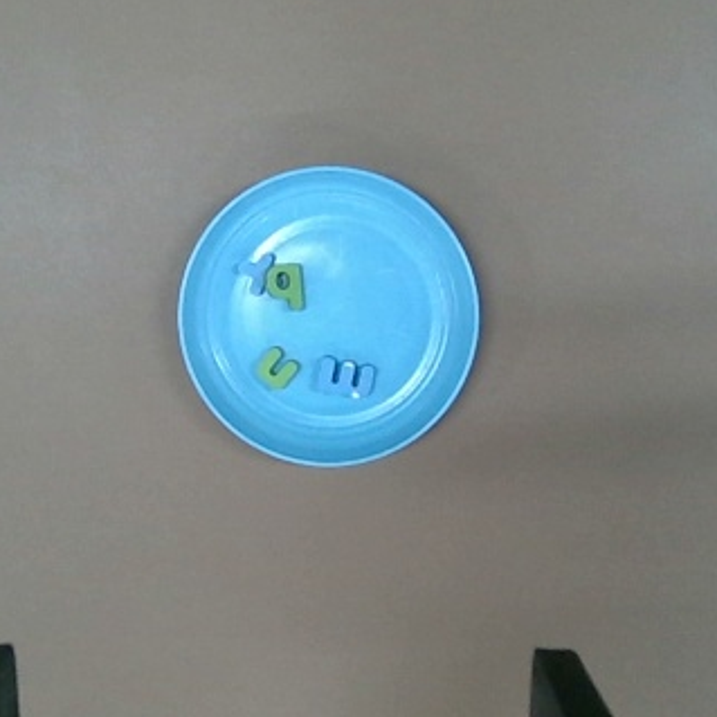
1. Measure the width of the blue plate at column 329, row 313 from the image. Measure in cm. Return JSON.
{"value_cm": 20.0}
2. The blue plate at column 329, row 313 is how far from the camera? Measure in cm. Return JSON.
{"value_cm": 60.1}
